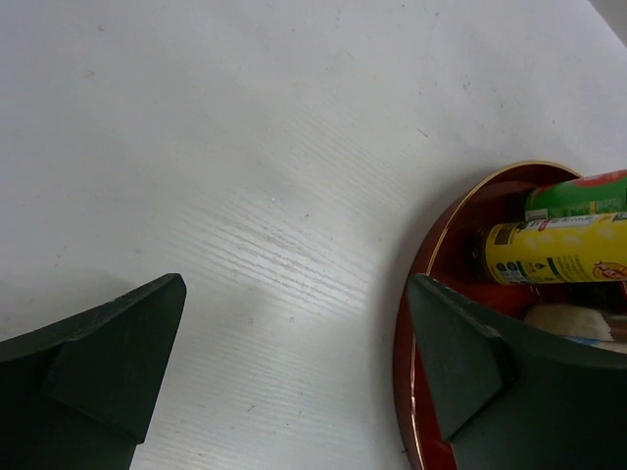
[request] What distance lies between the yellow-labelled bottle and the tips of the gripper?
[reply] 0.167 m
